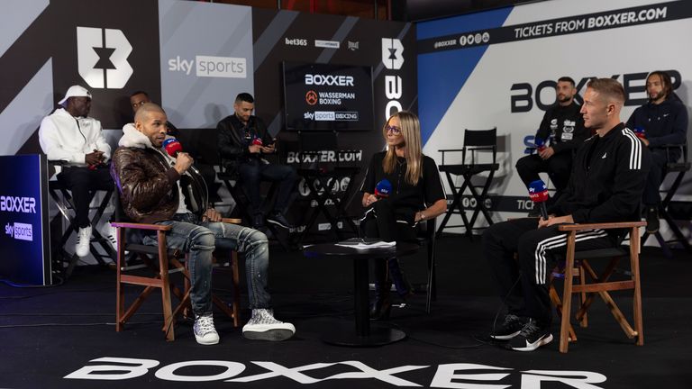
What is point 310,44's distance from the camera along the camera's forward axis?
8.52 metres

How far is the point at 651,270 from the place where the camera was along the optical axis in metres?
6.01

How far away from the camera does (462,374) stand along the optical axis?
331 cm

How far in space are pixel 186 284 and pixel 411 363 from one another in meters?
1.47

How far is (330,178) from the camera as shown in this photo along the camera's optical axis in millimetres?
8742

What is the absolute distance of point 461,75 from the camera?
9.01 m

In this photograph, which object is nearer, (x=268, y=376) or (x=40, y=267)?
(x=268, y=376)

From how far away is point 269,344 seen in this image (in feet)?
12.9

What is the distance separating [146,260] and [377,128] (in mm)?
5082

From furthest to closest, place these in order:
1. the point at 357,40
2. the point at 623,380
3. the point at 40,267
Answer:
the point at 357,40, the point at 40,267, the point at 623,380

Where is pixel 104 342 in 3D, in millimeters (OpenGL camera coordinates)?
(-1213, -743, -4023)

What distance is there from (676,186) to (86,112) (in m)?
5.00

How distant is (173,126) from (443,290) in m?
3.07

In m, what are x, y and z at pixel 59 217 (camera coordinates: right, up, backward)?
(-2.44, -0.20, -6.82)

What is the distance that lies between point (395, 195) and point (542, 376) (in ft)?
5.38

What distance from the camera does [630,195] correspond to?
3.67 meters

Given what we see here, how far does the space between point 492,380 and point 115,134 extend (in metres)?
4.87

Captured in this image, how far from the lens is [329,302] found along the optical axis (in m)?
5.05

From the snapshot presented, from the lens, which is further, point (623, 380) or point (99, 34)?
point (99, 34)

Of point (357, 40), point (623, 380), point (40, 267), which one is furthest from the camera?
point (357, 40)

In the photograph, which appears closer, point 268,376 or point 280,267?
point 268,376

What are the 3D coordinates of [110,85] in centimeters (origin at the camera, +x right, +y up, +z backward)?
(-208, 96, -710)

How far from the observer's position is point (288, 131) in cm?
833
